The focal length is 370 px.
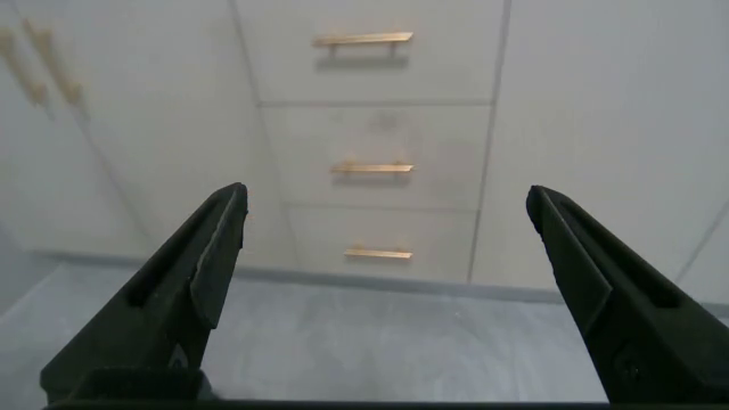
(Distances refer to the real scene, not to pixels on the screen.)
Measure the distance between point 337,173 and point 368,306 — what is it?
0.390m

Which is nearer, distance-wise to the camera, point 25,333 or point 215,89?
point 215,89

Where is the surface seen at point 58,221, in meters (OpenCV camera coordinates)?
(-0.872, 0.046, 1.058)

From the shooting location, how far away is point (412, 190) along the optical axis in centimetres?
79.1

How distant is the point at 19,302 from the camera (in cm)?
107.9

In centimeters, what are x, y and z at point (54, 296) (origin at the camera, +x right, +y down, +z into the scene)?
(-92.2, 27.4, 110.3)

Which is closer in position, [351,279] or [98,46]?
[98,46]

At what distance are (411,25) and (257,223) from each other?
1.921ft

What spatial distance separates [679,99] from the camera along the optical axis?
59.8cm

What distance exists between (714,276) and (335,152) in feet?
3.012

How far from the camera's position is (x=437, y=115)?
67.2 centimetres

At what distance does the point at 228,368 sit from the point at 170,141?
1.793 feet

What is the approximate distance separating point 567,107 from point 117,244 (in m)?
1.202

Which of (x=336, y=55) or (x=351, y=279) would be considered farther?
(x=351, y=279)

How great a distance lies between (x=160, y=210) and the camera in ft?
3.136

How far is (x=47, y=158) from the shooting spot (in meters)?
0.895

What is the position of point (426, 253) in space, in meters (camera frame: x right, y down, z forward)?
(0.158, 0.118, 0.914)

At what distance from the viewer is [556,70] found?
0.594 m

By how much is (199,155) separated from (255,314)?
0.451 meters

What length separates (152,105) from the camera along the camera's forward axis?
0.741 m

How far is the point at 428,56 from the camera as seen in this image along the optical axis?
60.7 cm
